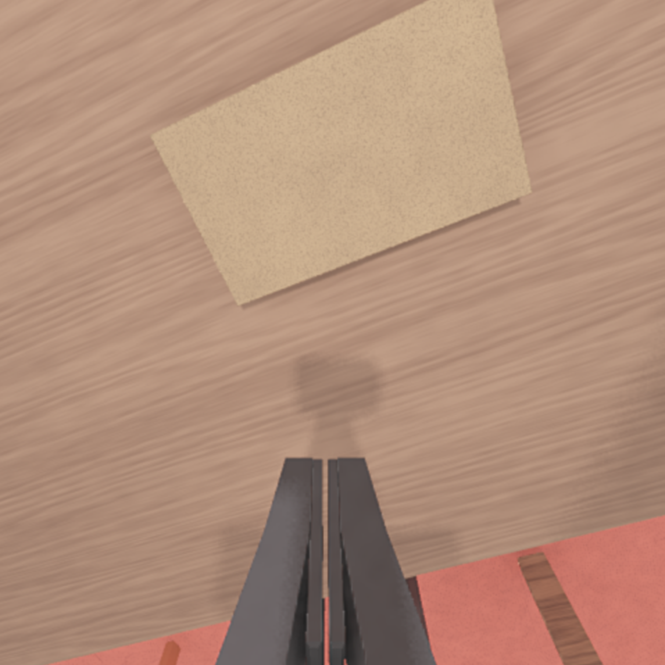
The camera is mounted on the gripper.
How far does the box at pixel [354, 146] lie from the point of view of this shot? Roughly is fine.

27 centimeters

Which lies at the greater depth: point [292, 79] or point [483, 353]?

point [483, 353]

So which is further, point [413, 99] or point [537, 282]?

point [537, 282]

i need the depth for point [113, 257]
Roughly is fine.

33 centimeters

How far do you reckon the box at pixel [354, 146] is from point [292, 79]? Roughly is fine.

6 centimeters

